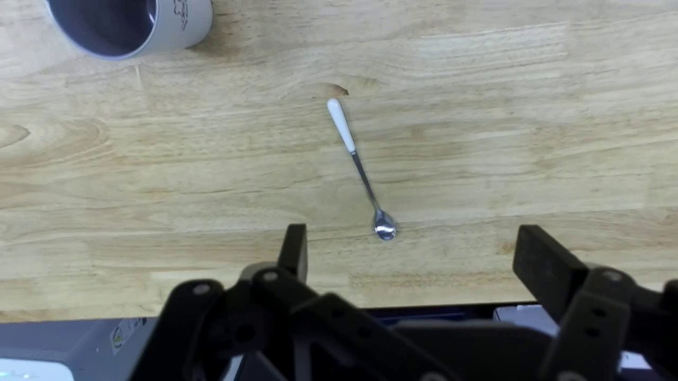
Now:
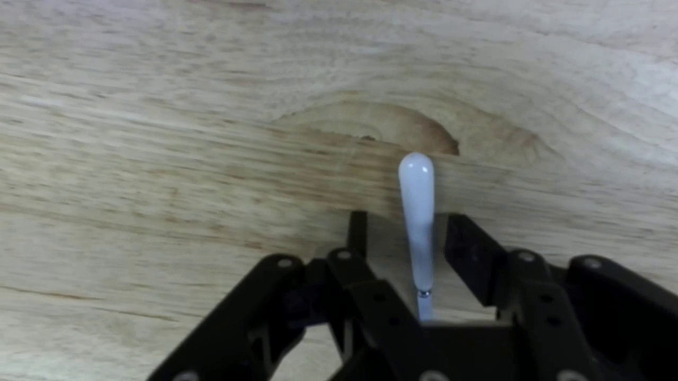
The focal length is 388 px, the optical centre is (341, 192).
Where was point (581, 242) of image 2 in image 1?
[409, 116]
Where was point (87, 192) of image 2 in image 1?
[220, 146]
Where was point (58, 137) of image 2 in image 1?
[206, 128]
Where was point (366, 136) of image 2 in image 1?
[313, 97]
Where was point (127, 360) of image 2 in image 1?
[249, 213]
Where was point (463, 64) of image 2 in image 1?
[338, 61]
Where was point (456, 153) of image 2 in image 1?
[347, 94]
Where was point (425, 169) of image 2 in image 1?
[336, 104]
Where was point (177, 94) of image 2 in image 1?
[242, 101]
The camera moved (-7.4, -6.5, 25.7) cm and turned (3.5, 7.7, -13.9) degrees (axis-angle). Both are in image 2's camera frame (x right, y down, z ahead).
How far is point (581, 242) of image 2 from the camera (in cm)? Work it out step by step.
In image 1: (409, 116)
Lens distortion: small
With the camera's turn undone = (409, 116) rotated by (-3.5, -7.7, 13.9) degrees = (369, 153)
Disparity in x = 369 - 581 = -212 px
Pixels from centre = 369 - 341 = 28 px
Depth = (focal length · move right - pixels from centre · move ahead) / disparity = (388 · (-7.4) - 28 · 25.7) / (-212) = (-2871.2 - 719.6) / (-212) = -3590.8 / (-212) = 16.9 cm
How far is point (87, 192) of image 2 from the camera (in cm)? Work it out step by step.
In image 1: (220, 146)
Lens distortion: small
With the camera's turn undone = (220, 146) rotated by (-3.5, -7.7, 13.9) degrees = (174, 133)
Disparity in x = 174 - 87 = 87 px
Pixels from centre = 174 - 341 = -167 px
Depth = (focal length · move right - pixels from centre · move ahead) / disparity = (388 · (-7.4) - (-167) · 25.7) / 87 = (-2871.2 - (-4291.9)) / 87 = 1420.7 / 87 = 16.3 cm
